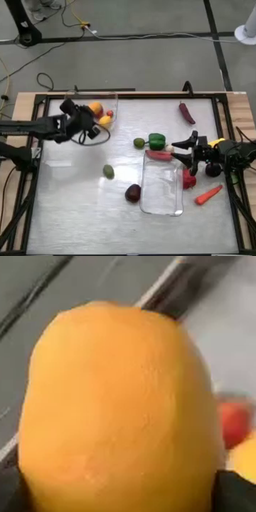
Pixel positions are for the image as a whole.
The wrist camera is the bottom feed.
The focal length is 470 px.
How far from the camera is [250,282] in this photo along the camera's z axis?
1.204ft

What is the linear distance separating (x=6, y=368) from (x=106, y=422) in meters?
1.73

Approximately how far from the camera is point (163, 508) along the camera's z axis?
95 millimetres

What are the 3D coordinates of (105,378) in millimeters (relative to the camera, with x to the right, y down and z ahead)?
(-5, -1, 98)

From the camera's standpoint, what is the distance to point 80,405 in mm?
97

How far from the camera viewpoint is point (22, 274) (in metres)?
2.04

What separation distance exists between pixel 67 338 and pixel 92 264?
6.041 feet

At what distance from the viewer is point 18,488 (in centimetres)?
9.4

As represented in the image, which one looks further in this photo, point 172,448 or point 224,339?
point 224,339

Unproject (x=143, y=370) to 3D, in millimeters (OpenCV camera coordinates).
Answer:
(3, -3, 100)

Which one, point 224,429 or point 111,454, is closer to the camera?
point 111,454

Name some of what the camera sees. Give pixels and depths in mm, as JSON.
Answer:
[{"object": "orange-yellow lemon-shaped toy fruit", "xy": [118, 451], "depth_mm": 93}]

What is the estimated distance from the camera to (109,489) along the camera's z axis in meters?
0.09

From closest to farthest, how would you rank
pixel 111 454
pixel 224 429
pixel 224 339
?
pixel 111 454 < pixel 224 429 < pixel 224 339

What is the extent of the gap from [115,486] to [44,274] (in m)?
1.97

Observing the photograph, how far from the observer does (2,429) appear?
160.5 centimetres

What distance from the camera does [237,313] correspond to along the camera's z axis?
0.36m

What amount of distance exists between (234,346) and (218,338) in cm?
1.5
